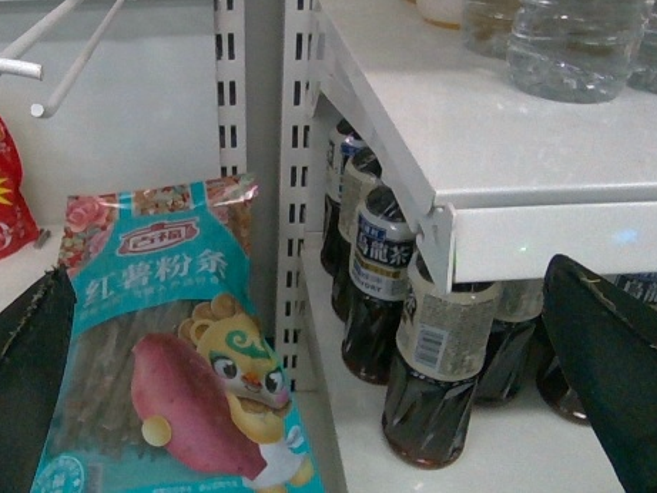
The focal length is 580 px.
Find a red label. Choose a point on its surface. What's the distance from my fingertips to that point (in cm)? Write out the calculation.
Where the fingertips would meet: at (305, 295), depth ≈ 10.0 cm
Red label: at (163, 235), depth ≈ 53.2 cm
Forward = object depth − fingertip depth = 53.2 − 10.0 = 43.2 cm
Right of the fingertips ≈ -9.4 cm
Down from the fingertips ≈ 4.2 cm
Straight-line distance = √(forward² + right² + down²) = √(43.2² + (-9.4)² + 4.2²) = 44.4 cm
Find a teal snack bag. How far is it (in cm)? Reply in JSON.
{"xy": [176, 403], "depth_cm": 36.7}
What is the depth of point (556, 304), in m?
0.097
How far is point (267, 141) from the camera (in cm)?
62.3
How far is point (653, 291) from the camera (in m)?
0.396
